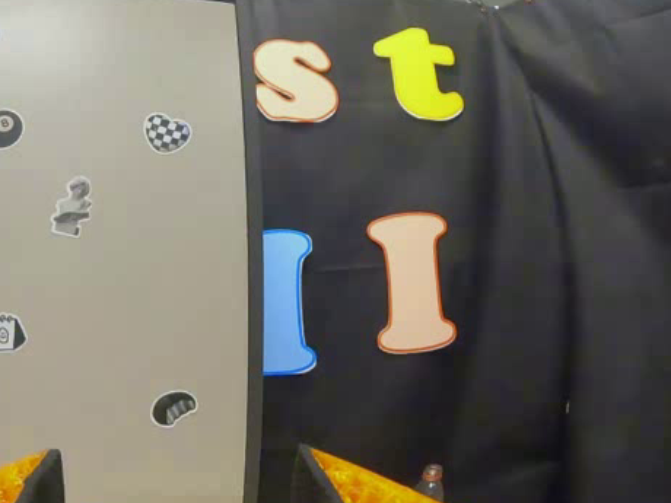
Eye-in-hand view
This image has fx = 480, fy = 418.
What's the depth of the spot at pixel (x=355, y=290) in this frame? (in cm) Approximately 94cm.
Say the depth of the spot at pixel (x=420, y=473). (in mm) About 914mm.
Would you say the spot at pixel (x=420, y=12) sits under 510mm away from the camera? No.
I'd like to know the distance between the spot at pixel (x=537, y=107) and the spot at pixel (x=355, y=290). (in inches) Estimated: 25in.
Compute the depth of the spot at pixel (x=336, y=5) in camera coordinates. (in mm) Around 1000mm.
